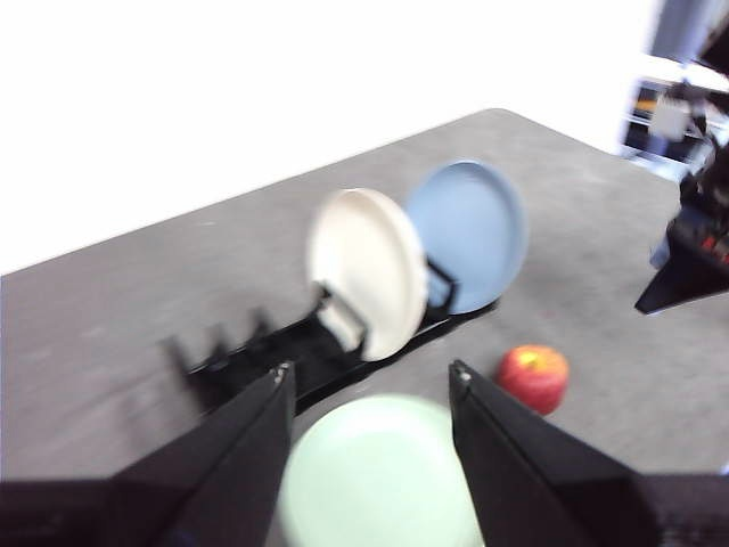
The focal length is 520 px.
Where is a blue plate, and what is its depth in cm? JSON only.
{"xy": [467, 213], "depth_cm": 67.4}
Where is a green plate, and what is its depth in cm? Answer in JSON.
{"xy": [373, 478], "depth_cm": 51.5}
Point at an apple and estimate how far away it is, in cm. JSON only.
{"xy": [532, 370], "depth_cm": 54.3}
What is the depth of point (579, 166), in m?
0.98
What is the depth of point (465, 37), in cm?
104.7
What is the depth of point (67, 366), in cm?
62.0
